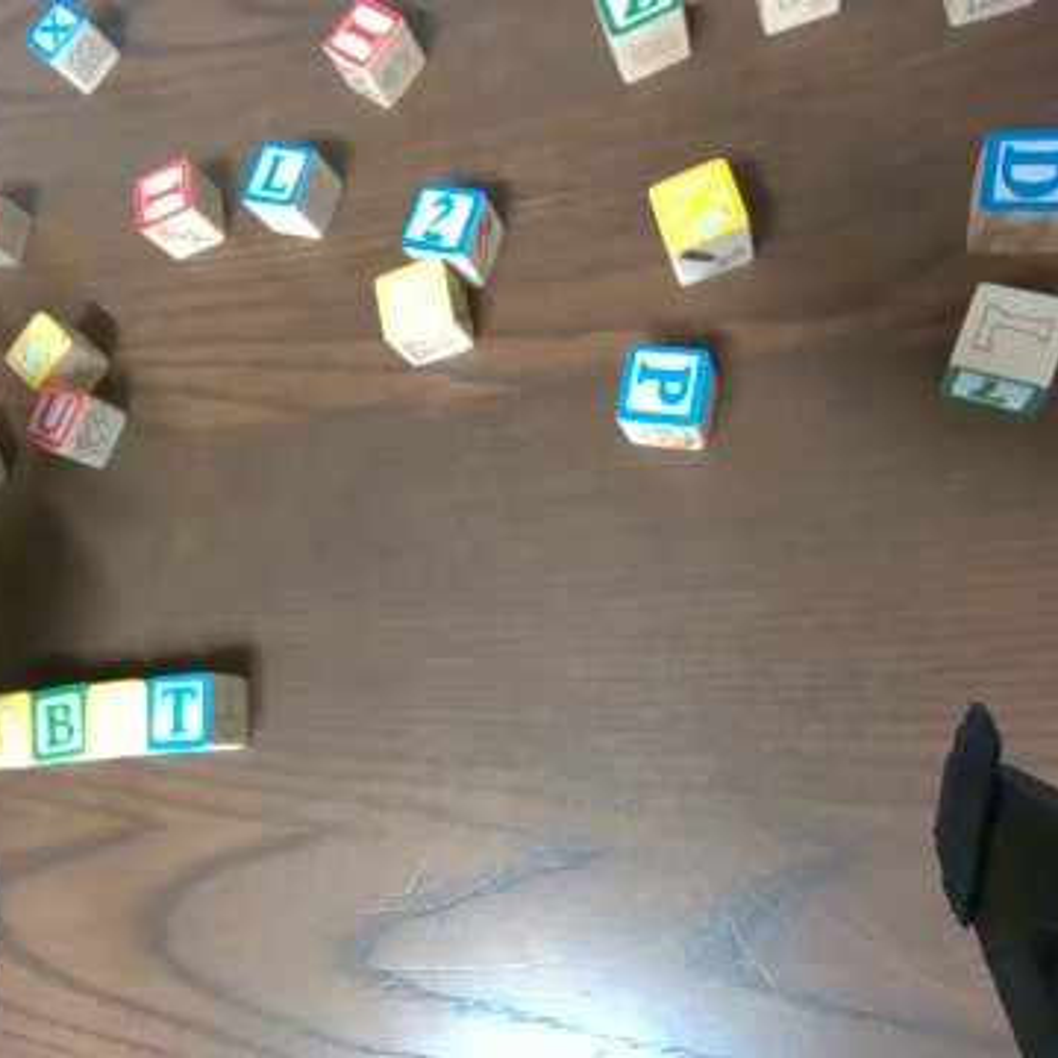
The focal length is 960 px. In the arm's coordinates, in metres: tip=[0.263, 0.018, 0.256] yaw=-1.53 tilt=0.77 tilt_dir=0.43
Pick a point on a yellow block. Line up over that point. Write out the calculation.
Yellow block: at (695, 201)
Going straight down, the gripper lands at: (701, 819)
Gap right in the picture ≈ 0.016 m
Gap up in the picture ≈ 0.221 m
Picture right, in the arm's axes = (cos(yaw), sin(yaw)) = (cos(-1.53), sin(-1.53)) = (0.041, -0.999)
Picture up, in the arm's axes = (-sin(yaw), cos(yaw)) = (0.999, 0.041)
Move = gap right * picture right + gap up * picture up = 0.016 * (0.041, -0.999) + 0.221 * (0.999, 0.041) = (0.221, -0.007) m
New position = tip + move = (0.263, 0.018) + (0.221, -0.007) = (0.484, 0.011) m
Length of the move = sqrt(0.221^2 + (-0.007)^2) = 0.221 m
Lined up already (within 0.02 m)? 0.221 >= 0.02, so no
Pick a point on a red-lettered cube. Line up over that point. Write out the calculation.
Red-lettered cube: at (177, 195)
Going straight down, the gripper lands at: (701, 819)
Gap right in the picture ≈ -0.216 m
Gap up in the picture ≈ 0.276 m
Picture right, in the arm's axes = (cos(yaw), sin(yaw)) = (cos(-1.53), sin(-1.53)) = (0.041, -0.999)
Picture up, in the arm's axes = (-sin(yaw), cos(yaw)) = (0.999, 0.041)
Move = gap right * picture right + gap up * picture up = -0.216 * (0.041, -0.999) + 0.276 * (0.999, 0.041) = (0.267, 0.227) m
New position = tip + move = (0.263, 0.018) + (0.267, 0.227) = (0.530, 0.245) m
Length of the move = sqrt(0.267^2 + 0.227^2) = 0.350 m
Lined up already (within 0.02 m)? 0.350 >= 0.02, so no
